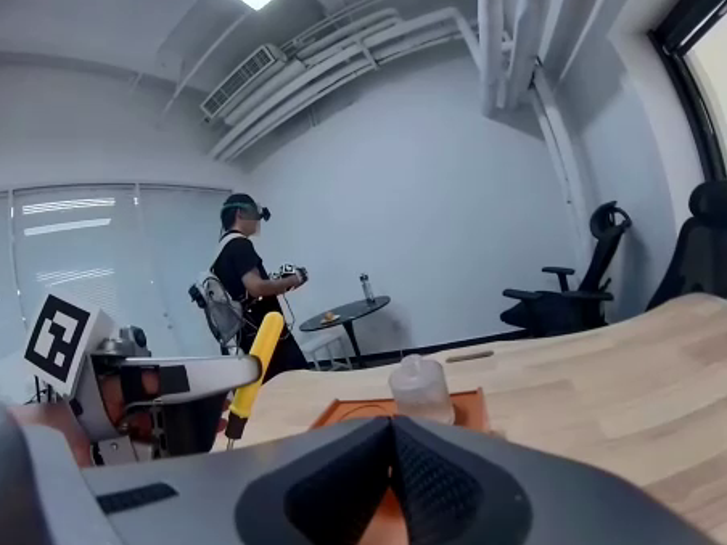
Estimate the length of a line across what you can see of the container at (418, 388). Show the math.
Real size ≈ 6.5 cm
Opposite edges: (392, 391), (448, 388)
Size in pixels = √((448 − 392)² + (391 − 388)²) = 56 px
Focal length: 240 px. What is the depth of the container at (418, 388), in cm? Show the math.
Depth = focal length × real size / size in pixels = 240 × 6.5 / 56 = 27.9 cm
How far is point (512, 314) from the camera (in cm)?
143.1
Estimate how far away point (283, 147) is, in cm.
228.5
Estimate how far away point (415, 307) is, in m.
2.237
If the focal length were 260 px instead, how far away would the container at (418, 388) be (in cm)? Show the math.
Depth = focal length × real size / size in pixels = 260 × 6.5 / 56 = 30.2 cm
